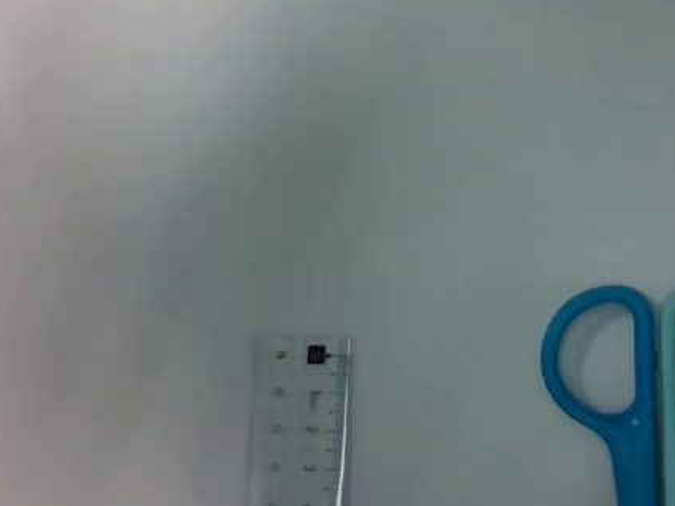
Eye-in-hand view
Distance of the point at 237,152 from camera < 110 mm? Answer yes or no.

No.

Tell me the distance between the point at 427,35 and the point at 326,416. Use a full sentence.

distance from the point at 427,35 to the point at 326,416 is roughly 107 mm

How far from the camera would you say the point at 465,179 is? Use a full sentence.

From where the picture was taken, the point at 465,179 is about 253 mm away.

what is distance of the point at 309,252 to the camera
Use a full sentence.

The image puts the point at 309,252 at a depth of 268 mm.

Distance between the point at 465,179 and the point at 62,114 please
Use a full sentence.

In the real scene, the point at 465,179 and the point at 62,114 are separated by 131 mm, point to point.

